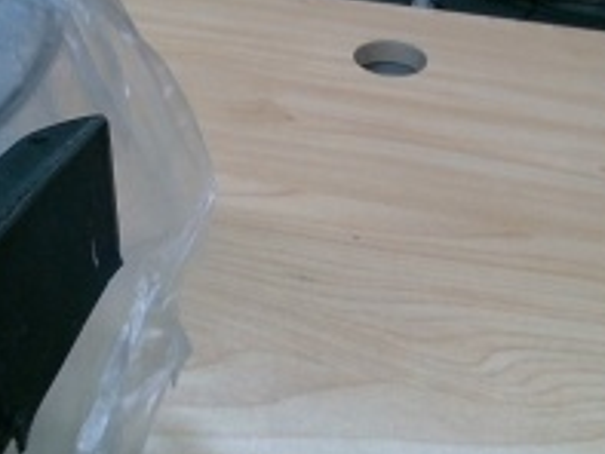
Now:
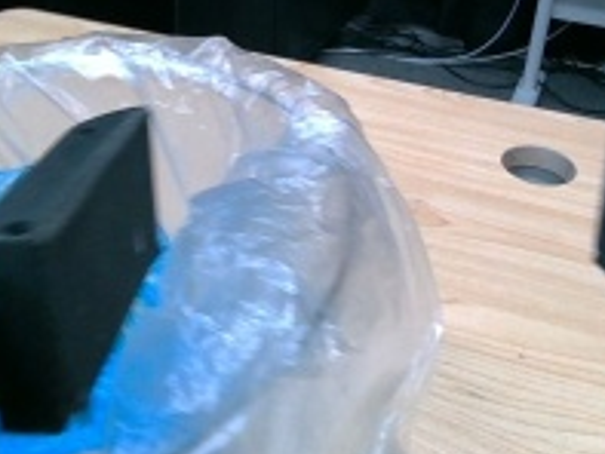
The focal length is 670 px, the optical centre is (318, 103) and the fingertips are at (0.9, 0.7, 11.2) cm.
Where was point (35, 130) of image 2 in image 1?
out of view
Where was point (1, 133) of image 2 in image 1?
out of view
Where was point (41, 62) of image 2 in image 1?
out of view
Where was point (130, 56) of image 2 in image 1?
out of view
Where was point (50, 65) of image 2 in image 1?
out of view
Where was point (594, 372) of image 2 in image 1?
[427, 246]
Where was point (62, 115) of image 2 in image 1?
out of view
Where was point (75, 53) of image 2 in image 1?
out of view
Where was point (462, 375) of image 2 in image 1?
[294, 261]
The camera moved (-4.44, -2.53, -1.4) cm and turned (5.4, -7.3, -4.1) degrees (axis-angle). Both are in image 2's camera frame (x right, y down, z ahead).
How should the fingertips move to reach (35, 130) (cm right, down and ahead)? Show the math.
Match in image 1: out of view, so can't triangulate
Depth ≈ 21.7 cm
Right of the camera = (x − centre x) × depth / focal length = (35 − 318) × 21.7 / 670 = -9.2 cm
Down from the camera = (y − centre y) × depth / focal length = (130 − 103) × 21.7 / 670 = 0.9 cm
From the fingertips = (right, down, depth) − fingertips = (-9.2, 0.9, 21.7) − (0.9, 0.7, 11.2) = (-10.1, 0.2, 10.5) cm
Would closing now pinch that exact spot? no
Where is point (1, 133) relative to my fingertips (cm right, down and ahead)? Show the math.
Match in image 1: out of view, so can't triangulate
Depth ≈ 21.5 cm
Right of the camera = (x − centre x) × depth / focal length = (1 − 318) × 21.5 / 670 = -10.2 cm
Down from the camera = (y − centre y) × depth / focal length = (133 − 103) × 21.5 / 670 = 1.0 cm
From the fingertips = (right, down, depth) − fingertips = (-10.2, 1.0, 21.5) − (0.9, 0.7, 11.2) = (-11.1, 0.3, 10.3) cm
Would closing now pinch that exact spot? no
